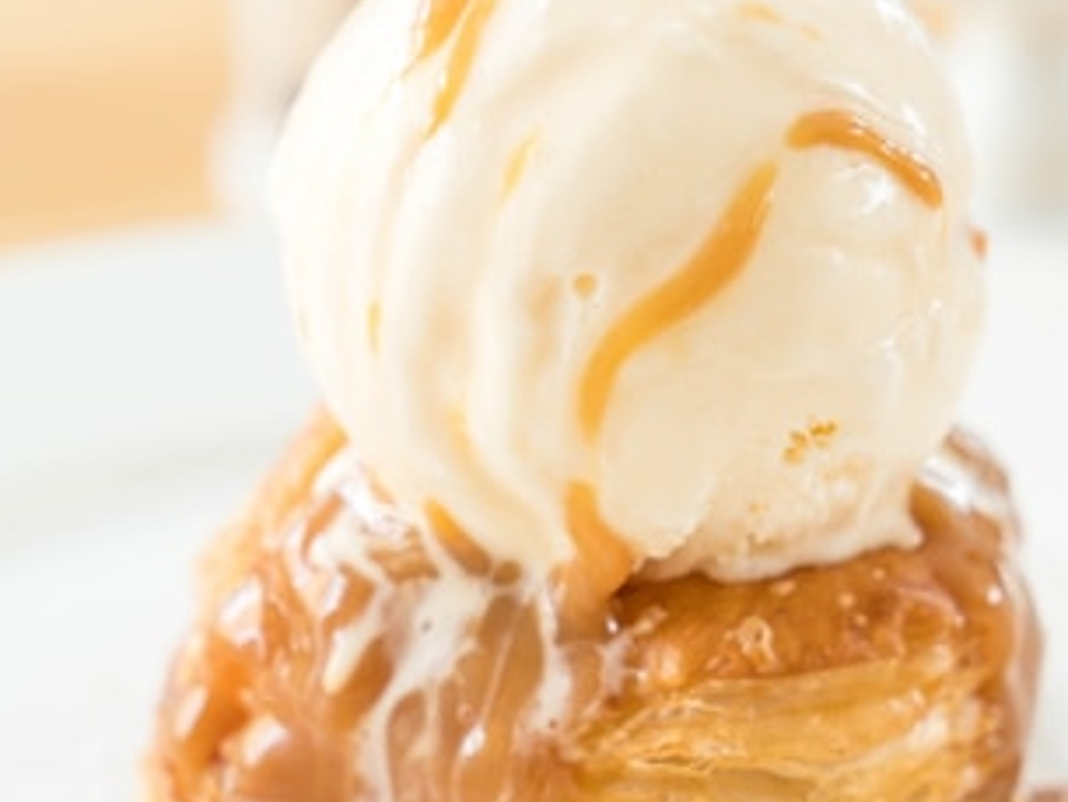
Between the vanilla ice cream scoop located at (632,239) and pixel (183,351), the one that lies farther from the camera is pixel (183,351).
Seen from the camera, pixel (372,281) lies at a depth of 0.432m.
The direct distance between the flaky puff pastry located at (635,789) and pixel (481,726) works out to 0.014m.
